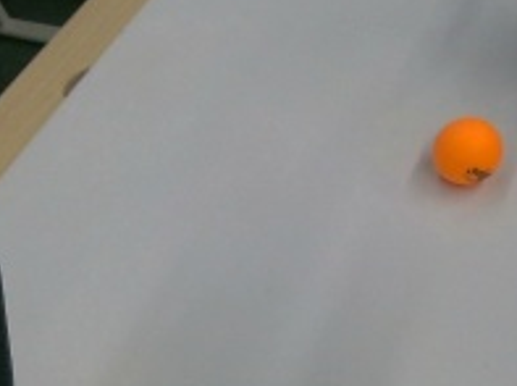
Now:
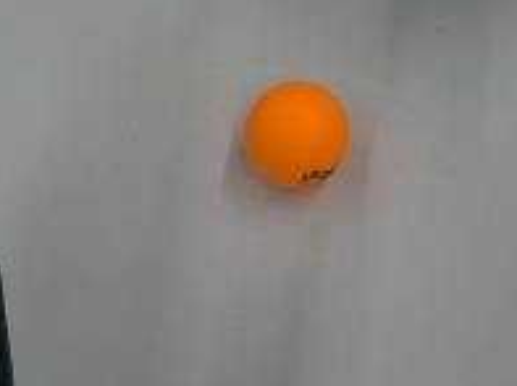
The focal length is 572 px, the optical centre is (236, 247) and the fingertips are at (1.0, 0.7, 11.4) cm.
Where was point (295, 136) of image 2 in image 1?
[466, 145]
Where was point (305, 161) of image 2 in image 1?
[470, 161]
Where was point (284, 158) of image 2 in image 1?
[456, 158]
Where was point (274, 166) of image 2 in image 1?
[448, 163]
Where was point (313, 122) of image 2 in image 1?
[479, 138]
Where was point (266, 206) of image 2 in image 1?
[436, 196]
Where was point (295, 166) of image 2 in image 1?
[463, 163]
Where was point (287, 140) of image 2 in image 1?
[460, 148]
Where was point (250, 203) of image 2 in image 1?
[425, 193]
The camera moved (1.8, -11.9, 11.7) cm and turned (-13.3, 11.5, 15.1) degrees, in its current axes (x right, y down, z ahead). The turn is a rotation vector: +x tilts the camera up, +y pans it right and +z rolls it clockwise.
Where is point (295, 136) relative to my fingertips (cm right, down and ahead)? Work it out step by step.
Same point in image 1: (466, 145)
Lens distortion: small
Without the rotation = (466, 145) rotated by (13.3, -11.5, -15.1) degrees = (302, -34)
Parallax in y = -34 − 136 = -170 px
Pixels from centre = -34 − 247 = -281 px
Depth = (focal length × move down − pixels from centre × move ahead) ÷ parallax = (572 × (-11.9) − (-281) × 11.7) ÷ (-170) = (-6806.8 − (-3287.7)) ÷ (-170) = -3519.1 ÷ (-170) = 20.7 cm
Right of the camera = (x − centre x) × depth ÷ focal length = (295 − 236) × 20.7 ÷ 572 = 2.1 cm
Down from the camera = (y − centre y) × depth ÷ focal length = (136 − 247) × 20.7 ÷ 572 = -4.0 cm
From the fingertips = (right, down, depth) − fingertips = (2.1, -4.0, 20.7) − (1.0, 0.7, 11.4) = (1.1, -4.7, 9.3) cm
Is that point where the fingertips would close? no
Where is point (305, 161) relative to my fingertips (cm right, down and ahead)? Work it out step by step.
Same point in image 1: (470, 161)
Lens distortion: small
Without the rotation = (470, 161) rotated by (13.3, -11.5, -15.1) degrees = (310, -18)
Parallax in y = -18 − 161 = -179 px
Pixels from centre = -18 − 247 = -265 px
Depth = (focal length × move down − pixels from centre × move ahead) ÷ parallax = (572 × (-11.9) − (-265) × 11.7) ÷ (-179) = (-6806.8 − (-3100.5)) ÷ (-179) = -3706.3 ÷ (-179) = 20.7 cm
Right of the camera = (x − centre x) × depth ÷ focal length = (305 − 236) × 20.7 ÷ 572 = 2.5 cm
Down from the camera = (y − centre y) × depth ÷ focal length = (161 − 247) × 20.7 ÷ 572 = -3.1 cm
From the fingertips = (right, down, depth) − fingertips = (2.5, -3.1, 20.7) − (1.0, 0.7, 11.4) = (1.5, -3.8, 9.3) cm
Is that point where the fingertips would close? no
